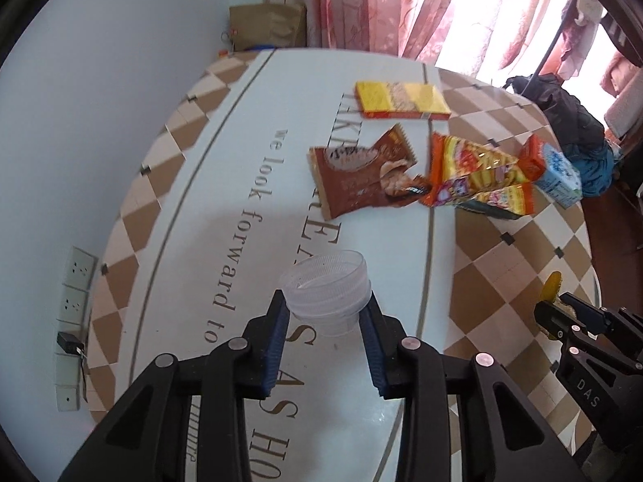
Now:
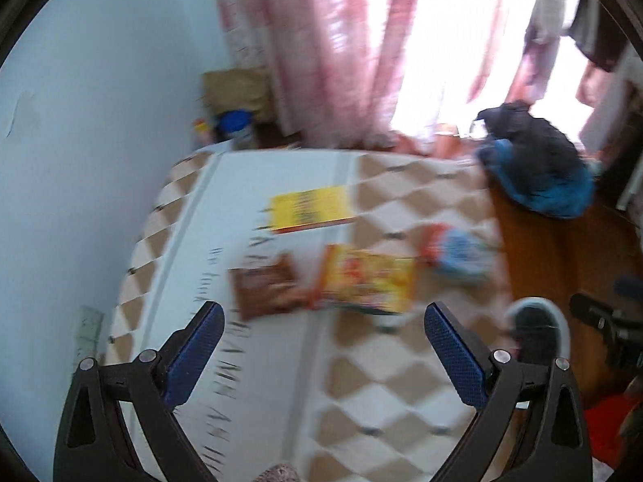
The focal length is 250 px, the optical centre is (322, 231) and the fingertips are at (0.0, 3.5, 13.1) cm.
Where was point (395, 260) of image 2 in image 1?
[509, 159]
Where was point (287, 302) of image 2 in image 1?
[403, 188]
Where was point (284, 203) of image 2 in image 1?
[375, 88]
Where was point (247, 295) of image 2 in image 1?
[340, 179]
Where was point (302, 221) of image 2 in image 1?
[401, 107]
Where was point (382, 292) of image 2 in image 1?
[506, 190]
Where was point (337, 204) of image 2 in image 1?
[435, 99]
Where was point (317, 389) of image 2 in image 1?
[444, 305]
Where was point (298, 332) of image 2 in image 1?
[414, 230]
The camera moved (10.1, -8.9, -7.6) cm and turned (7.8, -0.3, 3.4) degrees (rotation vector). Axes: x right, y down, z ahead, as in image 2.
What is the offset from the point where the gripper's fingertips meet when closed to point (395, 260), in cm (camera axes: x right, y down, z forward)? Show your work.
Same point in image 1: (509, 159)
Lens distortion: too large to triangulate
Estimated depth ≈ 27.6 cm
Right of the camera ≈ 8.3 cm
Down from the camera ≈ 3.3 cm
Offset = (right, down, depth) - fingertips = (8.3, 3.3, 27.6) - (0.0, 3.5, 13.1) = (8.3, -0.2, 14.5) cm
Between the fingers? no
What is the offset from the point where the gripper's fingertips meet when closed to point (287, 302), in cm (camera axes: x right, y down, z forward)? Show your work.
Same point in image 1: (403, 188)
Lens distortion: small
Without the rotation = (403, 188) rotated by (-7.8, 0.3, -3.4) degrees = (402, 218)
Parallax in x = 402 - 287 = 115 px
Pixels from centre = 402 - 322 = 80 px
Depth = (focal length × move right - pixels from centre × move ahead) / parallax = (250 × 10.1 - 80 × (-7.6)) / 115 = (2525 - (-608)) / 115 = 3133 / 115 = 27.2 cm
Right of the camera ≈ -4.0 cm
Down from the camera ≈ 8.0 cm
Offset = (right, down, depth) - fingertips = (-4.0, 8.0, 27.2) - (0.0, 3.5, 13.1) = (-4.0, 4.5, 14.1) cm
Between the fingers? no
